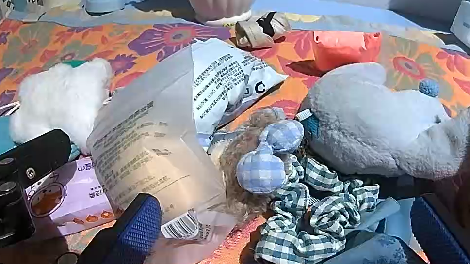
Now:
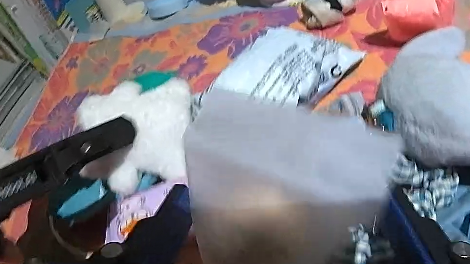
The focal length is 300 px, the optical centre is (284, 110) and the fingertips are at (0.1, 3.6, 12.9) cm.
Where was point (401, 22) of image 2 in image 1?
[329, 52]
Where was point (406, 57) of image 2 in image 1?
[335, 75]
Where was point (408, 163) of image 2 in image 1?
[330, 173]
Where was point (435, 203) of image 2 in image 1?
[359, 205]
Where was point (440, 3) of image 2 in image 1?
[368, 40]
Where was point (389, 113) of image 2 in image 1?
[315, 119]
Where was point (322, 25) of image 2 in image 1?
[252, 47]
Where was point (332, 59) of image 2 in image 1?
[258, 75]
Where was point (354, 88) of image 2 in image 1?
[275, 105]
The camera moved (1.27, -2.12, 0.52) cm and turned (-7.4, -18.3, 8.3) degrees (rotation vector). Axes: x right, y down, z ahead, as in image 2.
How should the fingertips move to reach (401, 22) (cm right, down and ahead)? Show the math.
Match in image 1: (329, 52)
Lens distortion: too large to triangulate
Depth ~ 20.6 cm
Right of the camera ~ 8.8 cm
Down from the camera ~ -6.7 cm
Offset = (right, down, depth) - fingertips = (8.8, -6.7, 20.6) - (0.1, 3.6, 12.9) = (8.7, -10.3, 7.7) cm
Between the fingers? no
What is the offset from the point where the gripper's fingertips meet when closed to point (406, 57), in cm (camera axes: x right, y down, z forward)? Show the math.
Match in image 1: (335, 75)
Lens distortion: noticeable, but triangulation still works here
Without the rotation = (335, 75) rotated by (7.4, 18.3, -8.3) degrees = (436, 13)
Parallax in y = 13 - 57 = -44 px
Pixels from centre = 13 - 110 = -97 px
Depth = (focal length * move down - pixels from centre * move ahead) / parallax = (300 * (-2.12) - (-97) * 0.52) / (-44) = (-636 - (-50.44)) / (-44) = -585.56 / (-44) = 13.3 cm
Right of the camera ~ 5.8 cm
Down from the camera ~ -2.6 cm
Offset = (right, down, depth) - fingertips = (5.8, -2.6, 13.3) - (0.1, 3.6, 12.9) = (5.7, -6.2, 0.4) cm
Between the fingers? no
